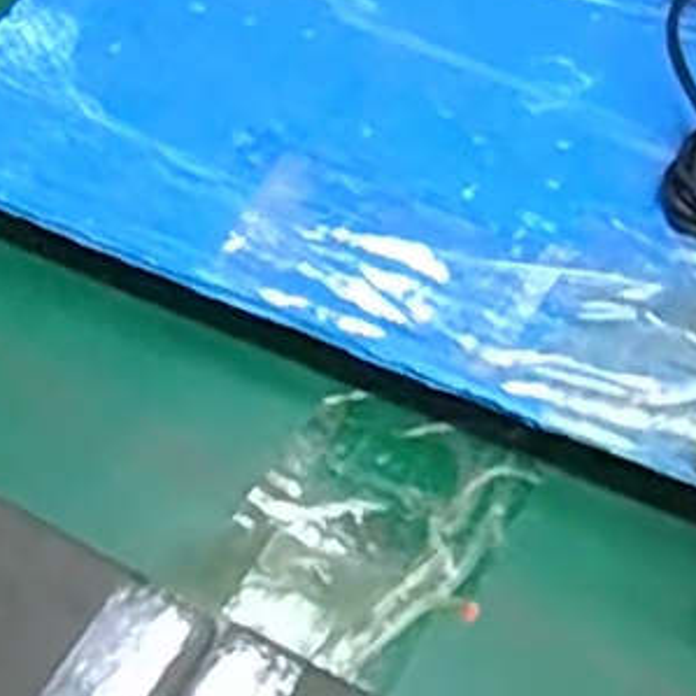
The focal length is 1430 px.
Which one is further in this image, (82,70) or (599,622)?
(82,70)

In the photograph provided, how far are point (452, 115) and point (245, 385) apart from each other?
9.2 centimetres

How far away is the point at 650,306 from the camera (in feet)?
1.165

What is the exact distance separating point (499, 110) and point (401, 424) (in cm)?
9.0

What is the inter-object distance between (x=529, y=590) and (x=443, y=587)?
2.1cm

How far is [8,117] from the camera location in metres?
0.385

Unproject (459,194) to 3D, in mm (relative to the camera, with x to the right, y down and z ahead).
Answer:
(29, -40, 373)

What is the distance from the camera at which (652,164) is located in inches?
14.85

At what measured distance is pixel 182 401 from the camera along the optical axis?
38.4 cm

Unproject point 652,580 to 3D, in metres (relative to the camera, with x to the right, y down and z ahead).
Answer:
(0.076, 0.058, 0.357)

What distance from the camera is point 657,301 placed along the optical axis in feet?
1.166

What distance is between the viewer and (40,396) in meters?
0.383

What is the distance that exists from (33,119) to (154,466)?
0.322 feet

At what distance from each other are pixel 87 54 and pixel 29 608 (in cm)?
15.8

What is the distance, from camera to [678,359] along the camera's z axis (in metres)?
0.345

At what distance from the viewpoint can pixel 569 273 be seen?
359 millimetres

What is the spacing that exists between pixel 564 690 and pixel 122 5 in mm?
223

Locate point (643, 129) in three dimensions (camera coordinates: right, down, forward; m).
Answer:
(0.081, -0.060, 0.383)

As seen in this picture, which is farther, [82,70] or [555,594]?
[82,70]

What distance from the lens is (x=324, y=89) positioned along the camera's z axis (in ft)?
1.283
